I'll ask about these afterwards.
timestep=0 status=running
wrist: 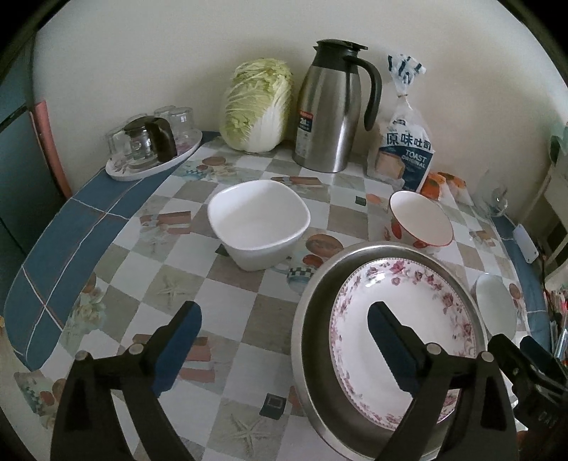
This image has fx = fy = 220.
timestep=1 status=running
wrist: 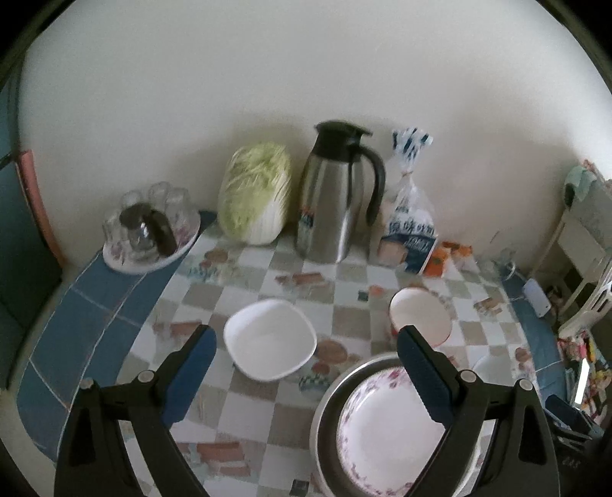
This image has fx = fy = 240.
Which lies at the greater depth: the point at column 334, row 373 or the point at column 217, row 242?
The point at column 217, row 242
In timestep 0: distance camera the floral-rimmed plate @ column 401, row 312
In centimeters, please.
20.6 cm
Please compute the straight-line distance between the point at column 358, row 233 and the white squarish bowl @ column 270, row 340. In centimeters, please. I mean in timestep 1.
36.7 cm
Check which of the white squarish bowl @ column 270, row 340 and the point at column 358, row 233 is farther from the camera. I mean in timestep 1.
The point at column 358, row 233
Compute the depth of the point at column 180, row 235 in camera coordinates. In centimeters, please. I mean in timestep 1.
48.8 cm
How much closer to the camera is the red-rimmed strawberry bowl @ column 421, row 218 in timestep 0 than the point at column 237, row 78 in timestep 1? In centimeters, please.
7.1 cm
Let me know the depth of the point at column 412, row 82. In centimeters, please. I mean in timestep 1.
33.5 cm
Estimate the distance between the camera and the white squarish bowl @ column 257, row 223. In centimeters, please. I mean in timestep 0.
31.3 cm
